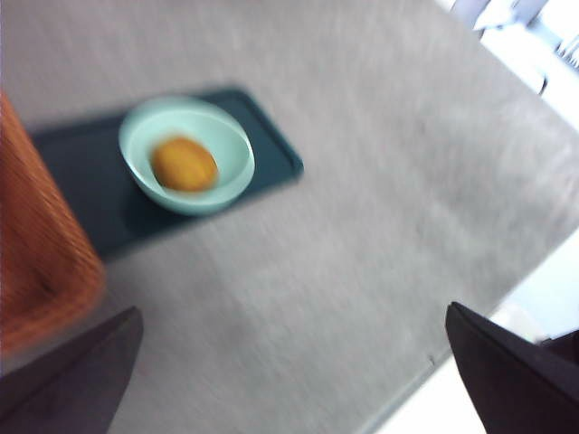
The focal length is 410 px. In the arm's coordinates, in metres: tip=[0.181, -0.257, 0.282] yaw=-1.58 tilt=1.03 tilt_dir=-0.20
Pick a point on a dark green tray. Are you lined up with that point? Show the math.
Dark green tray: pixel (118, 216)
Going straight down, the gripper lands: below the picture
Error right in the picture ≈ -0.103 m
Error up in the picture ≈ 0.185 m
Picture right, in the arm's axes = (cos(yaw), sin(yaw)) = (cos(-1.58), sin(-1.58)) = (-0.009, -1.000)
Picture up, in the arm's axes = (-sin(yaw), cos(yaw)) = (1.000, -0.009)
Move = error right × picture right + error up × picture up = -0.103 × (-0.009, -1.000) + 0.185 × (1.000, -0.009) = (0.186, 0.101) m
Target = tip + move = (0.181, -0.257) + (0.186, 0.101) = (0.367, -0.156) m
Length of the move = √(0.186² + 0.101²) = 0.212 m
Lined up (within 0.02 m)? 0.212 ≥ 0.02, so no
